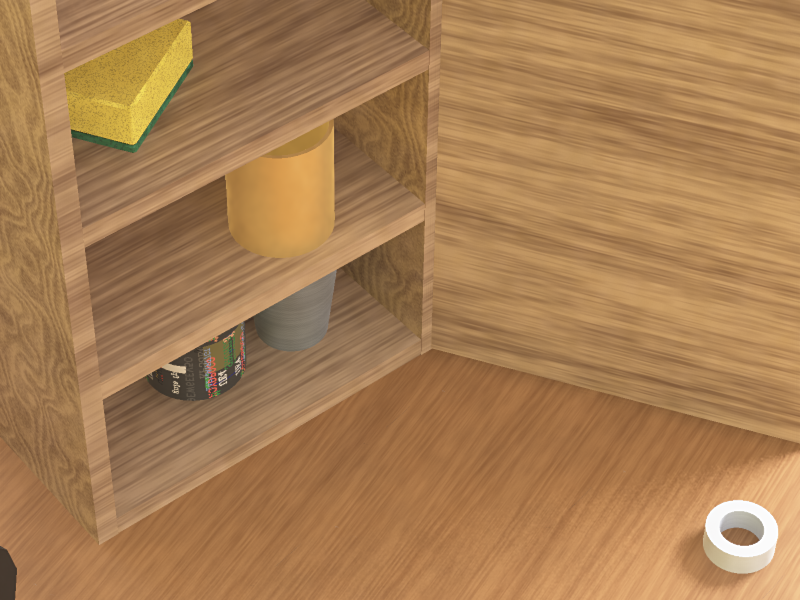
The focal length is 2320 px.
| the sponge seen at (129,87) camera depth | 147 centimeters. |
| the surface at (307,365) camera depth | 174 centimeters. |
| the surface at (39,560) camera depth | 163 centimeters. |
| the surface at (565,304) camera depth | 169 centimeters. |
